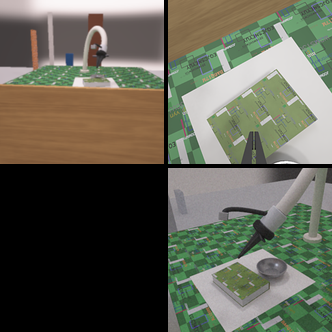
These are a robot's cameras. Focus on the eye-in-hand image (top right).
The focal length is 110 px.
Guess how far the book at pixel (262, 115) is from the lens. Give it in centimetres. ~20.3 centimetres.
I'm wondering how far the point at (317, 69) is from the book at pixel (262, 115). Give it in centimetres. ~16.4 centimetres.
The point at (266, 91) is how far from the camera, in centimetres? ~21.1 centimetres.
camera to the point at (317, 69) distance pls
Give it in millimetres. ~237 millimetres.
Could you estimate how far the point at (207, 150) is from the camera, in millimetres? ~234 millimetres.
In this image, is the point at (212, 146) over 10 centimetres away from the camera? Yes.
